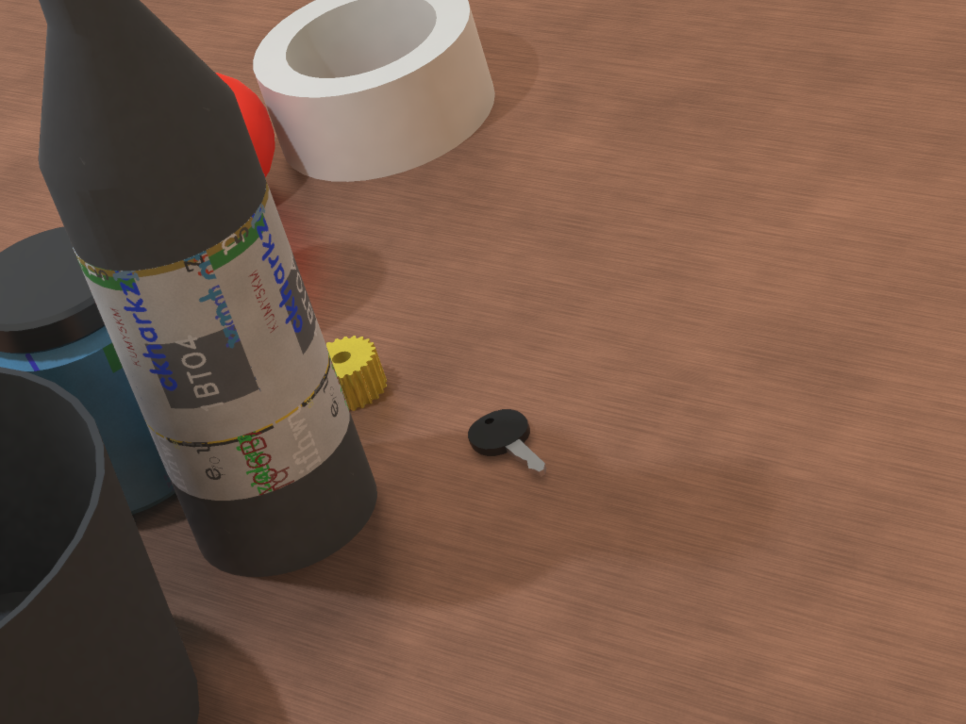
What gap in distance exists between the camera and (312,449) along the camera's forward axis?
1.031 metres

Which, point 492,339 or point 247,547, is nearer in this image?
point 247,547

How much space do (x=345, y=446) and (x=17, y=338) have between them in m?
0.137

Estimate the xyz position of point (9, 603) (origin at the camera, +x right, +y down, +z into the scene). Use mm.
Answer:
(-190, 97, 1076)

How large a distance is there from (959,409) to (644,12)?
383 millimetres

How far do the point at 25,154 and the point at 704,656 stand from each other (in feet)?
1.903

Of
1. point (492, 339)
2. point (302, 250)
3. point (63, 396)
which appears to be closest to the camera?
point (63, 396)

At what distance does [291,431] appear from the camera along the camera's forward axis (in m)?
1.021

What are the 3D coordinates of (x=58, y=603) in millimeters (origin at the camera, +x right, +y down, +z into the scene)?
(-142, 81, 898)

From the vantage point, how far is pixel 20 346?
1.058 m

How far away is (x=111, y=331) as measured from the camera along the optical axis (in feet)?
3.298

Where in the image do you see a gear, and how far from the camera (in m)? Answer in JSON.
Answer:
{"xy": [358, 370], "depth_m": 1.121}

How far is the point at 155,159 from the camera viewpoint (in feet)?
3.106

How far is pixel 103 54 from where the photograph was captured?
0.938 meters

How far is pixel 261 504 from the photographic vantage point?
1033 mm

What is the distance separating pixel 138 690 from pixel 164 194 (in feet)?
0.577

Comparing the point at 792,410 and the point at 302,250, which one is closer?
the point at 792,410

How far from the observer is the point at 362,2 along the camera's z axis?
132.7cm
